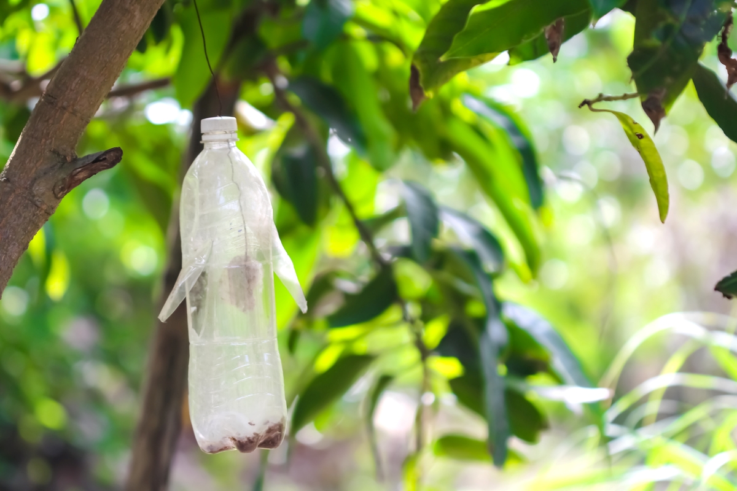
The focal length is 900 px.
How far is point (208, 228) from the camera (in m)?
0.753
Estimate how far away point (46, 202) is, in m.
0.687
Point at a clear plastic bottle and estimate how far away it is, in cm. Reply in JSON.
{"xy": [230, 296], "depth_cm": 77.2}
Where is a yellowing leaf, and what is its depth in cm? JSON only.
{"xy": [647, 158], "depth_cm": 74.2}
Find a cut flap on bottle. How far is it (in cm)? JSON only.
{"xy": [287, 270], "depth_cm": 76.0}
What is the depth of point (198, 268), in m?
0.744
